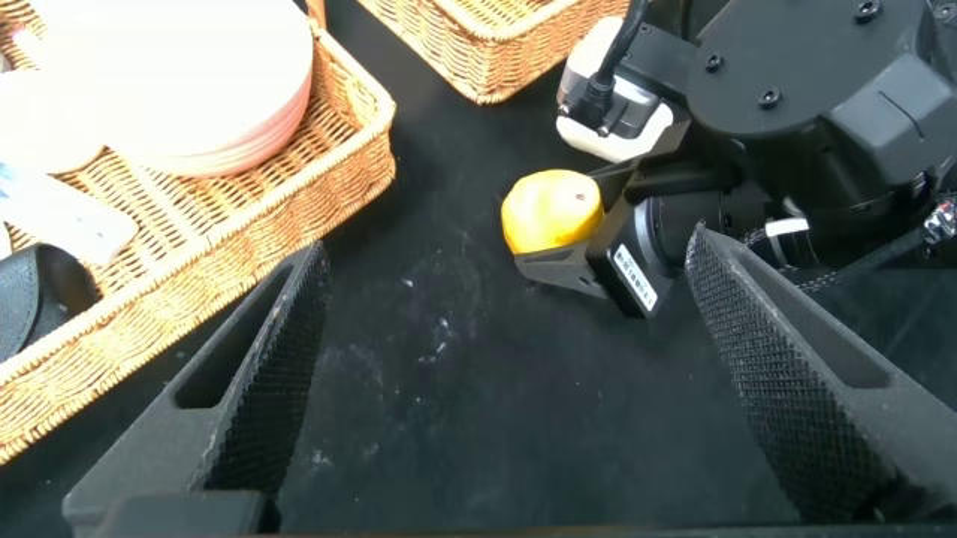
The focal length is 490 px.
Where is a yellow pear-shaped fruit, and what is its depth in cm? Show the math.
Pixel: (554, 214)
Edge pixels: (502, 218), (599, 200)
Apparent size = √((599 - 502)² + (218 - 200)²) = 99 px
Actual size ≈ 6.1 cm
Distance = focal length × actual size / apparent size = 490 × 6.1 / 99 = 30.2 cm
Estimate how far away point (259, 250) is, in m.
0.29
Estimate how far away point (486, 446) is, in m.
0.28
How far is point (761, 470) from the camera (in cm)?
29.0
